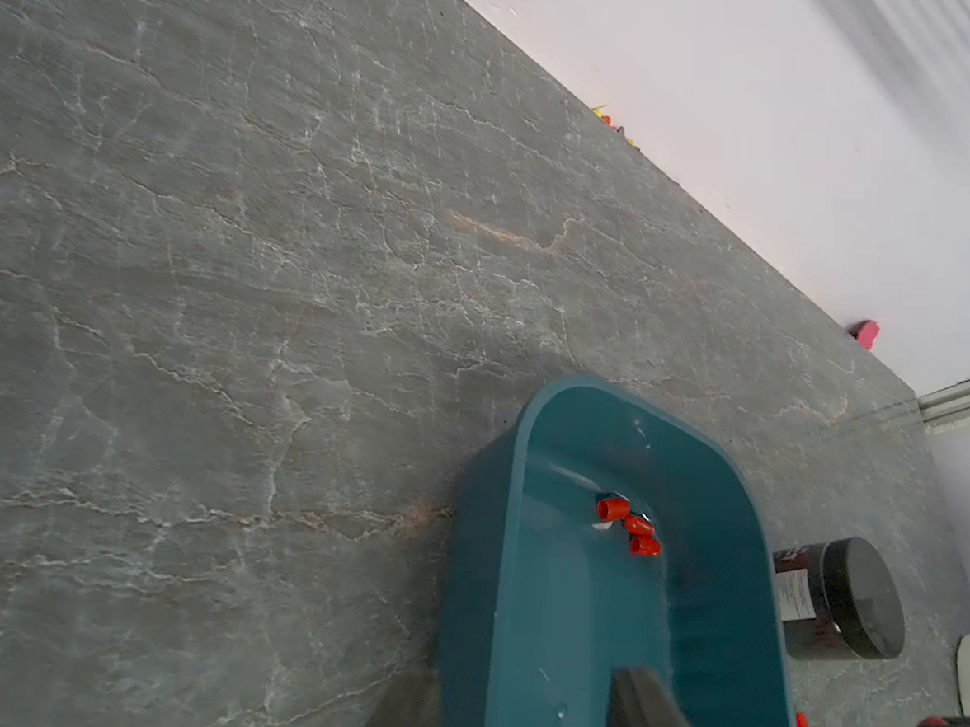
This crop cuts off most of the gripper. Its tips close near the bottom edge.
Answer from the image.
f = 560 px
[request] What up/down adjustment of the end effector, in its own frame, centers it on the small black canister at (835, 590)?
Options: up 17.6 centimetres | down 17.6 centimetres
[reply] down 17.6 centimetres
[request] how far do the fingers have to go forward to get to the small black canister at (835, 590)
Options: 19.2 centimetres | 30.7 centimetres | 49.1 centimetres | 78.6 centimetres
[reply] 19.2 centimetres
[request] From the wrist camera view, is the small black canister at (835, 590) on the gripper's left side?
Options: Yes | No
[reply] No
